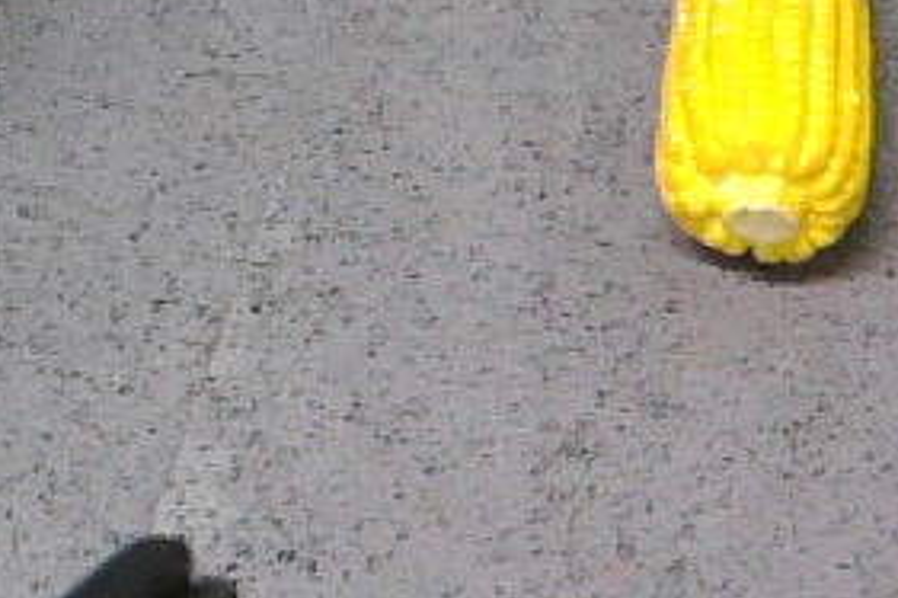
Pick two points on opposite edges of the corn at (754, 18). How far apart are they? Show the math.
Real size ≈ 4.8 cm
Edge pixels: (676, 11), (870, 29)
Apparent size = √((870 − 676)² + (29 − 11)²) = 195 px
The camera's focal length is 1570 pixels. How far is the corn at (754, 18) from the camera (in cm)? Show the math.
Distance from the camera = focal length × real size ÷ apparent size = 1570 × 4.8 ÷ 195 = 38.6 cm
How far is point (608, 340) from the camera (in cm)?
36.6
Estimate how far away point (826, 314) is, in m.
0.375
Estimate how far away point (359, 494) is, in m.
0.335
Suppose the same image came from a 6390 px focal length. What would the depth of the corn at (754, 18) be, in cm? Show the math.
Distance from the camera = focal length × real size ÷ apparent size = 6390 × 4.8 ÷ 195 = 157.3 cm
